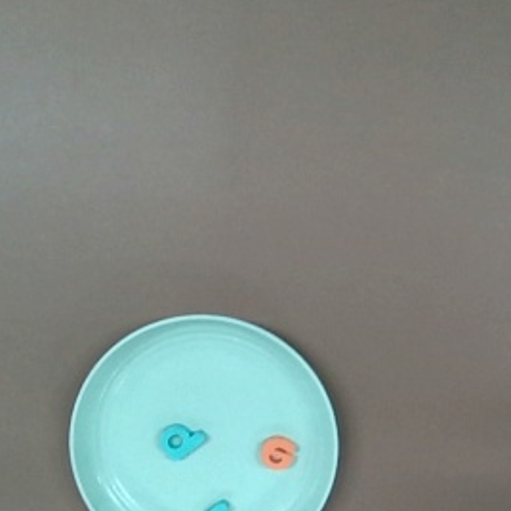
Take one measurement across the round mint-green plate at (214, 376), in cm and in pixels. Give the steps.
Real size ≈ 19.8 cm
Opposite edges: (71, 457), (336, 431)
Apparent size = √((336 − 71)² + (457 − 431)²) = 266 px
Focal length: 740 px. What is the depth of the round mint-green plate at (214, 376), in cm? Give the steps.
Distance from the camera = focal length × real size ÷ apparent size = 740 × 19.8 ÷ 266 = 55.1 cm
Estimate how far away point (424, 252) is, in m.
0.545
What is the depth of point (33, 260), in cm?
55.0
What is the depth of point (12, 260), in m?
0.550
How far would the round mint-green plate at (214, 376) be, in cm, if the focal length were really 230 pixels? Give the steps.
Distance from the camera = focal length × real size ÷ apparent size = 230 × 19.8 ÷ 266 = 17.1 cm
